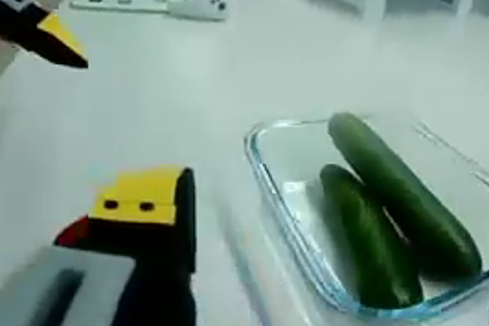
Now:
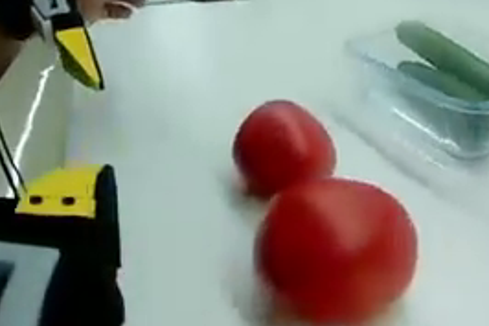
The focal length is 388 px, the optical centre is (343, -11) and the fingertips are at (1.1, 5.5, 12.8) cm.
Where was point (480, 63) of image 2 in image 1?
[420, 193]
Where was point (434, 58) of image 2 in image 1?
[364, 173]
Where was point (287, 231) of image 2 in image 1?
out of view
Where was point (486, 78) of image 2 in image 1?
[421, 219]
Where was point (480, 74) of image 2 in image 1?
[415, 212]
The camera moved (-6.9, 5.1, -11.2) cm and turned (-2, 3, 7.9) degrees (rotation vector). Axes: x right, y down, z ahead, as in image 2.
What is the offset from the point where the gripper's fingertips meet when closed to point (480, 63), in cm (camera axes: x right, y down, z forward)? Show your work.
Match in image 1: (420, 193)
Lens distortion: too large to triangulate
Estimated depth ≈ 34.2 cm
Right of the camera ≈ 12.8 cm
Down from the camera ≈ 6.9 cm
From the fingertips = (right, down, depth) − fingertips = (12.8, 6.9, 34.2) − (1.1, 5.5, 12.8) = (11.7, 1.4, 21.4) cm
Would the fingertips close on that exact spot? no
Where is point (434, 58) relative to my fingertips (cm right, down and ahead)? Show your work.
Match in image 1: (364, 173)
Lens distortion: too large to triangulate
Estimated depth ≈ 36.8 cm
Right of the camera ≈ 8.9 cm
Down from the camera ≈ 6.7 cm
From the fingertips = (right, down, depth) − fingertips = (8.9, 6.7, 36.8) − (1.1, 5.5, 12.8) = (7.8, 1.2, 24.0) cm
Would the fingertips close on that exact spot? no
